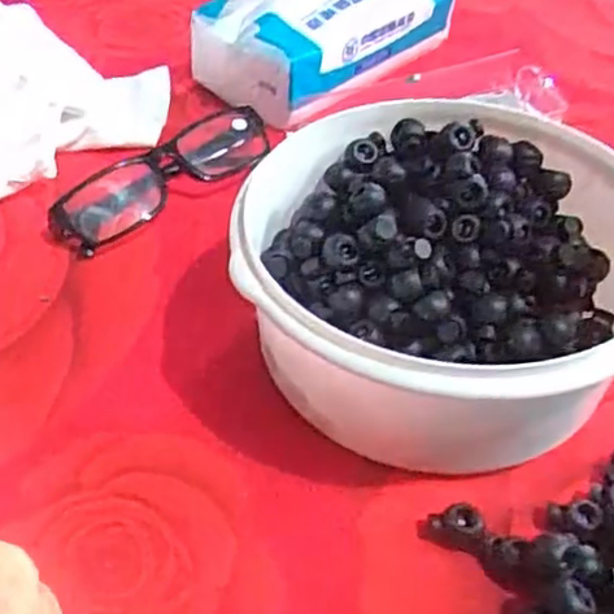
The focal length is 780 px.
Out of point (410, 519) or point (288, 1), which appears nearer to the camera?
point (410, 519)

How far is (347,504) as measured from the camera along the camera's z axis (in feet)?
1.000

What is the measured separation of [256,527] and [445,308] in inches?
4.46

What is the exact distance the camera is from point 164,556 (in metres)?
0.287

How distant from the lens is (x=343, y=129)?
0.363m

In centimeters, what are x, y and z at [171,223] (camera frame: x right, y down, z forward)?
(-7.3, -4.5, 41.6)

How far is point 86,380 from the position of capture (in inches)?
13.62

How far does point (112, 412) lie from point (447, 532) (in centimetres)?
14.4

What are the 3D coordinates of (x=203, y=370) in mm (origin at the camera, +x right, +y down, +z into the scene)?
(-47, 29, 351)

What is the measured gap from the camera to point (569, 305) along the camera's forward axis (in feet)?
1.133

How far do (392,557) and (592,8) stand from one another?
1.561ft

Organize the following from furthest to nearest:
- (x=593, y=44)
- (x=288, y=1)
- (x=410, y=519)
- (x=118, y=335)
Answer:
(x=593, y=44) → (x=288, y=1) → (x=118, y=335) → (x=410, y=519)

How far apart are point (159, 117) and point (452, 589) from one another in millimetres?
327

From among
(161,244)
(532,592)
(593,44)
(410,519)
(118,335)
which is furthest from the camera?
(593,44)

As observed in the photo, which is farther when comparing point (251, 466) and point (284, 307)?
point (251, 466)

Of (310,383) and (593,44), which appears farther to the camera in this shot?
(593,44)

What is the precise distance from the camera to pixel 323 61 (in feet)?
1.515

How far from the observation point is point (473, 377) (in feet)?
0.840

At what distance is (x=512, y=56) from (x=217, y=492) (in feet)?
1.115

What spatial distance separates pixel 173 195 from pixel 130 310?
8.8cm

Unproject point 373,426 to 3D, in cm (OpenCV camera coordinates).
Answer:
(2.4, 4.5, 30.1)

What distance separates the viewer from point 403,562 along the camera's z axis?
289 millimetres

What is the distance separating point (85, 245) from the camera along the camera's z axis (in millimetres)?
399
